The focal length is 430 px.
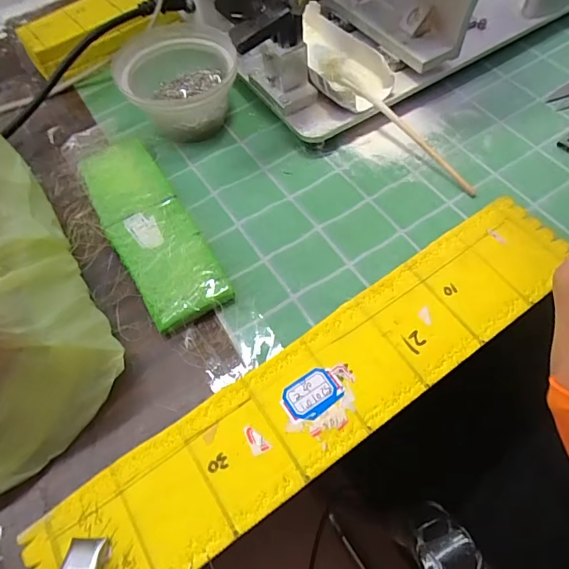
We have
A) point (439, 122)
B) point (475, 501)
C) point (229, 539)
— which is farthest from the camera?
point (439, 122)

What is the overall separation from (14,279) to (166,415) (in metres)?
0.114

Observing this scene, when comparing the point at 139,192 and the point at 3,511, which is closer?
the point at 3,511

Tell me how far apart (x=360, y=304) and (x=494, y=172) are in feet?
0.571

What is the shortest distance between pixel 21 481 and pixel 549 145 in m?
0.436

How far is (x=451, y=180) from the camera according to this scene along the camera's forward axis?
0.336 metres

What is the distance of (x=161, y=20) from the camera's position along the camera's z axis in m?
0.412

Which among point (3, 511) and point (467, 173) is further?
point (467, 173)

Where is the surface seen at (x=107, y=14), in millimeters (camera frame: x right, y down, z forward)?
(-179, -272, 432)

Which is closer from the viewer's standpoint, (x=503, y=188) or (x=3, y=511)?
(x=3, y=511)

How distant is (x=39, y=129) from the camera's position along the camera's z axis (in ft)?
1.313

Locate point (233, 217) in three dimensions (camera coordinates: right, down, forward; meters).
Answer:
(-0.039, -0.052, 0.332)

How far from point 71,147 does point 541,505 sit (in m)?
0.458

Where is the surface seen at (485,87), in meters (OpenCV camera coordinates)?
(0.181, -0.177, 0.385)

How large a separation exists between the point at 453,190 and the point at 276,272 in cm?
15.4

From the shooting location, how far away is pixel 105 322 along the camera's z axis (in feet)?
0.924

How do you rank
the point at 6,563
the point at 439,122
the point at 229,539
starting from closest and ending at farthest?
the point at 229,539 → the point at 6,563 → the point at 439,122

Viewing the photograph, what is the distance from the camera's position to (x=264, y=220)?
32.9cm

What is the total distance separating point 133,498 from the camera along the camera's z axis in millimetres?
216

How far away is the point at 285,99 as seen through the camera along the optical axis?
0.353m

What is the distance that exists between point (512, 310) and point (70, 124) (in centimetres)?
40.8

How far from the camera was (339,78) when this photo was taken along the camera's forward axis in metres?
0.367

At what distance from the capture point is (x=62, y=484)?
246 millimetres
